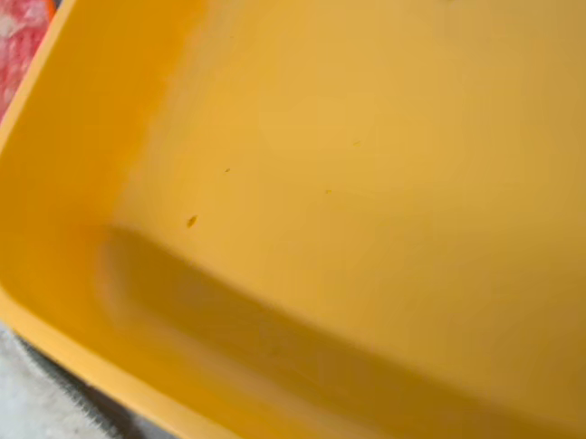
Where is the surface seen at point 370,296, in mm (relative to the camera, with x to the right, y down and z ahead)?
(26, 27, 234)

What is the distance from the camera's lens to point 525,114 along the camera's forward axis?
24.3 cm

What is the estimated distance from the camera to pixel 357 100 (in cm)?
26.2

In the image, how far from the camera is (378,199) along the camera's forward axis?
245 mm

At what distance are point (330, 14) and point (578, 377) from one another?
0.162m

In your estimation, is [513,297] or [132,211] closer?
[513,297]

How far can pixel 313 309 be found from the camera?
9.37 inches

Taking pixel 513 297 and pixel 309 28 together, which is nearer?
pixel 513 297

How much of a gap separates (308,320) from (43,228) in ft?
0.357

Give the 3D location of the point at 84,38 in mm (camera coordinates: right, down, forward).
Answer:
(-83, -66, 235)

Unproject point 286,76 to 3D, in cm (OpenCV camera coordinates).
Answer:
(-0.6, -5.6, 27.5)

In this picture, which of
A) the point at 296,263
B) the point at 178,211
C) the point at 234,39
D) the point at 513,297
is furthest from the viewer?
the point at 234,39

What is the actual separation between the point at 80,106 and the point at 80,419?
12.0 centimetres

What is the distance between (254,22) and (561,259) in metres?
0.156

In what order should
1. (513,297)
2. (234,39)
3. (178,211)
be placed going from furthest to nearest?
(234,39)
(178,211)
(513,297)

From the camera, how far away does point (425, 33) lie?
264 millimetres

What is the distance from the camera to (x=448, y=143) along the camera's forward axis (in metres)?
0.246

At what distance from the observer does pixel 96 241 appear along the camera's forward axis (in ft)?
0.824

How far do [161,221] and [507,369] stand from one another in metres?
0.142

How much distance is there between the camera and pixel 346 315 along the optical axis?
0.234 metres

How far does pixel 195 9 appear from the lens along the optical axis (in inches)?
11.00

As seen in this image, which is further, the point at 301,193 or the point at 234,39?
the point at 234,39

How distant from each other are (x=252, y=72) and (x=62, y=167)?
0.308ft
